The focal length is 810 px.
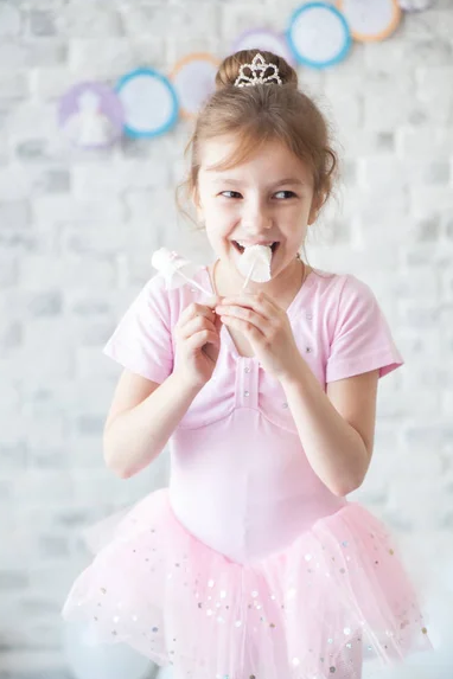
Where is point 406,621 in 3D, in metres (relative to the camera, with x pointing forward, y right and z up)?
(1.11, 0.25, -0.39)

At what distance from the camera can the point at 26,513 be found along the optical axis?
6.91 ft

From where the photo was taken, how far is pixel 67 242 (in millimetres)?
2005

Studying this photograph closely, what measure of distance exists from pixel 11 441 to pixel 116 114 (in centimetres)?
86

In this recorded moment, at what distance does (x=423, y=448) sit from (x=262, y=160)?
1.26 metres

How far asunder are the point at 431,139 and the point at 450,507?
0.95 meters

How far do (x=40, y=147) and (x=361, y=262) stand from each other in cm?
84

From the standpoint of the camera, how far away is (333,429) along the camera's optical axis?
3.40 ft

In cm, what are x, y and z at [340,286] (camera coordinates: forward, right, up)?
(116, 16, 8)

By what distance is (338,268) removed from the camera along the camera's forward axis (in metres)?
2.03

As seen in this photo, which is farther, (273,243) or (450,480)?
(450,480)

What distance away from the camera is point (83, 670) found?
184 cm

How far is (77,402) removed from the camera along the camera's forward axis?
2061 mm

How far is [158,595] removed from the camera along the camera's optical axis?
1127mm

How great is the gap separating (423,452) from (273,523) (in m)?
1.06

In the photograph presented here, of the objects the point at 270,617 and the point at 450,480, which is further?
the point at 450,480

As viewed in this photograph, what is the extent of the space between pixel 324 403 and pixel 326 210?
3.49 feet

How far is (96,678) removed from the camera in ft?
6.00

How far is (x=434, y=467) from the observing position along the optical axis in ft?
6.94

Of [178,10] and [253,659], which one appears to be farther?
[178,10]

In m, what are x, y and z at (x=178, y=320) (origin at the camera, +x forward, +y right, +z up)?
(1.14, -0.07, 0.03)
